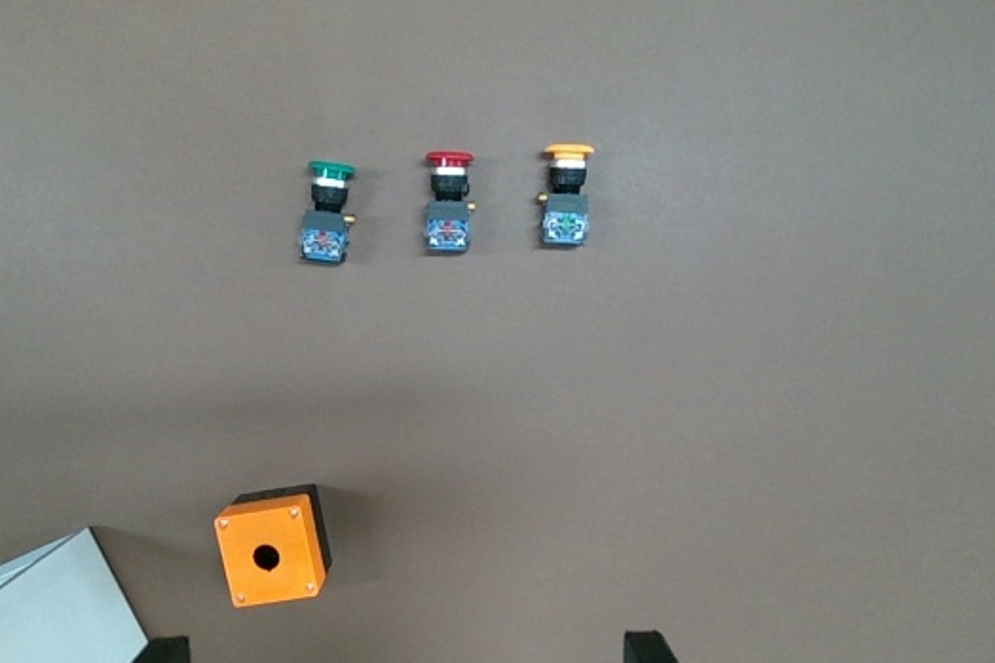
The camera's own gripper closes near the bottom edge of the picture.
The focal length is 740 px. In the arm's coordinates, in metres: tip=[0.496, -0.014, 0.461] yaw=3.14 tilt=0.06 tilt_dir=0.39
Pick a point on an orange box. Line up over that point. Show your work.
Orange box: pixel (272, 529)
Going straight down, the gripper lands at: (467, 373)
Gap right in the image ≈ -0.155 m
Gap up in the image ≈ -0.116 m
Image right, in the arm's axes = (cos(yaw), sin(yaw)) = (cos(3.14), sin(3.14)) = (-1.000, 0.002)
Image up, in the arm's axes = (-sin(yaw), cos(yaw)) = (-0.002, -1.000)
Move = gap right × image right + gap up × image up = -0.155 × (-1.000, 0.002) + (-0.116) × (-0.002, -1.000) = (0.155, 0.116) m
Goal = tip + move = (0.496, -0.014) + (0.155, 0.116) = (0.651, 0.102) m
Length of the move = √(0.155² + 0.116²) = 0.194 m
Lined up to begin with (within 0.02 m)? 0.194 ≥ 0.02, so no
